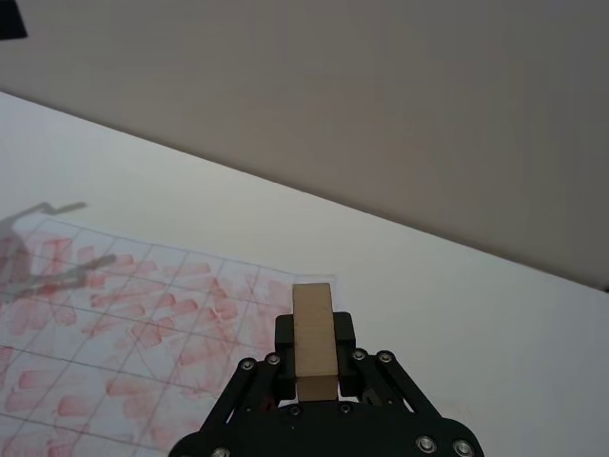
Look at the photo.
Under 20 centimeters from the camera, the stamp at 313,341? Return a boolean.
true
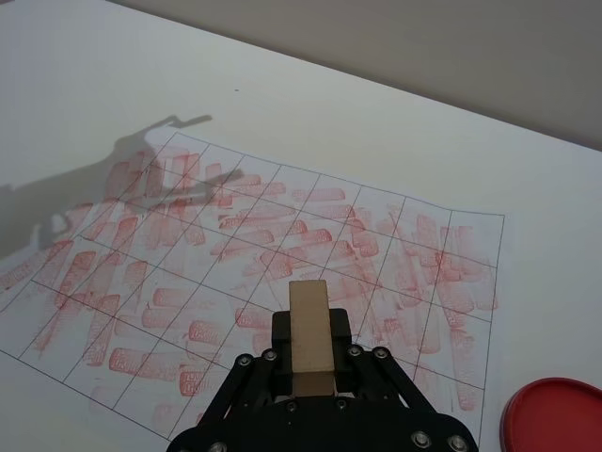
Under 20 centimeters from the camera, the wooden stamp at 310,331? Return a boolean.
true
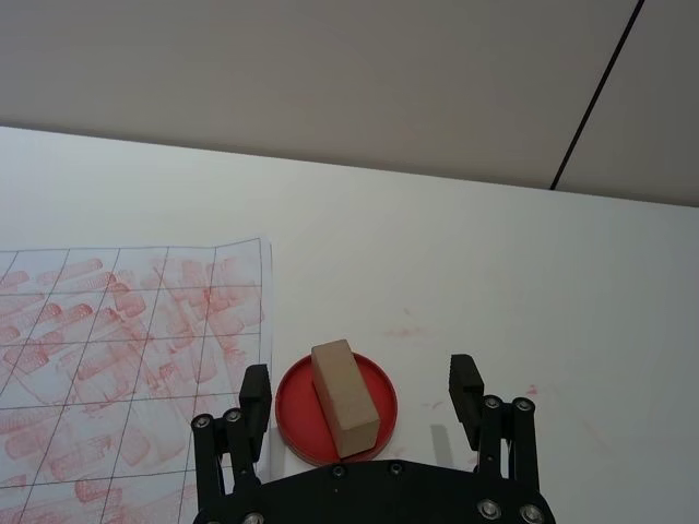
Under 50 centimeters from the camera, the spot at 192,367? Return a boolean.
true
